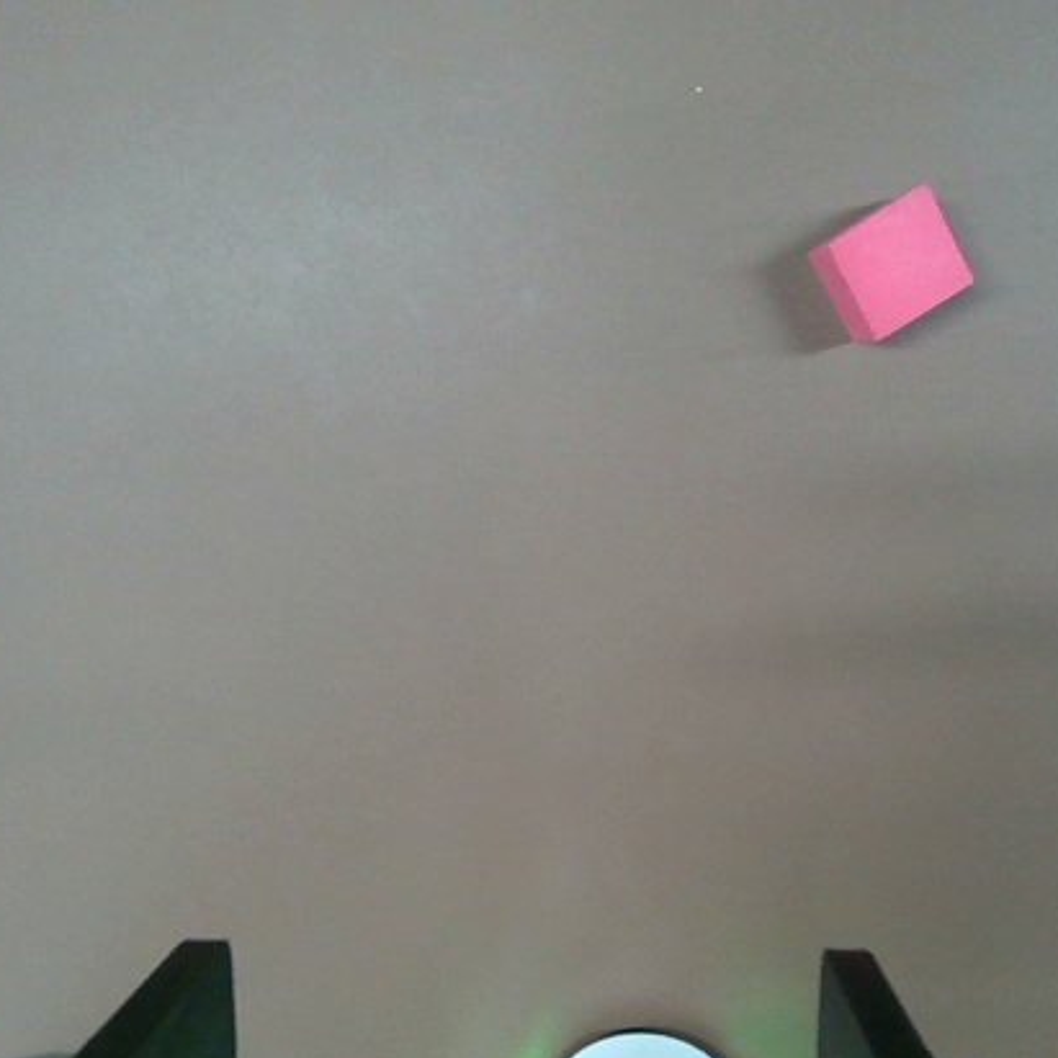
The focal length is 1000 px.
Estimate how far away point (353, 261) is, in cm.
60.0
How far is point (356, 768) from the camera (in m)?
0.693
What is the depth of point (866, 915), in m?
0.709
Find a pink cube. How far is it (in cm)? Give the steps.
Pixel: (894, 263)
Endpoints: (866, 218), (919, 315)
Size in the image = sqrt((919 - 866)**2 + (315 - 218)**2) = 111 px
Physical size ~ 5.9 cm
Distance = focal length * physical size / size in the image = 1000 * 5.9 / 111 = 53.2 cm
